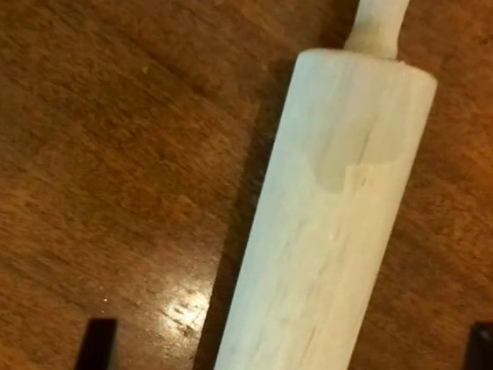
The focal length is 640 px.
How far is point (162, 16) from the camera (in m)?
0.285
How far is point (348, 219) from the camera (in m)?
0.253
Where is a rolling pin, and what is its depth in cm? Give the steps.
Pixel: (359, 95)
Endpoints: (258, 200), (388, 237)
Span in the image = √((388 − 258)² + (237 − 200)²) = 135 px
Physical span ≈ 5.6 cm
Depth = focal length × physical span / span in the image = 640 × 5.6 / 135 = 26.5 cm
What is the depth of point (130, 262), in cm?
31.0
